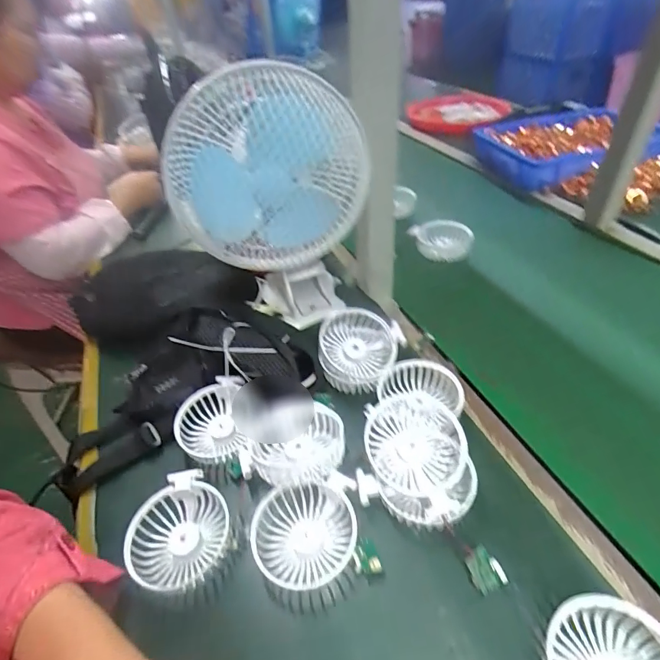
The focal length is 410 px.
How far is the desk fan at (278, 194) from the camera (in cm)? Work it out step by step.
Edges: (292, 63), (293, 326)
True size: about 32.3 cm
Apparent size = sqrt((293 - 292)^2 + (326 - 63)^2) = 263 px
Depth = focal length * true size / apparent size = 410 * 32.3 / 263 = 50.4 cm
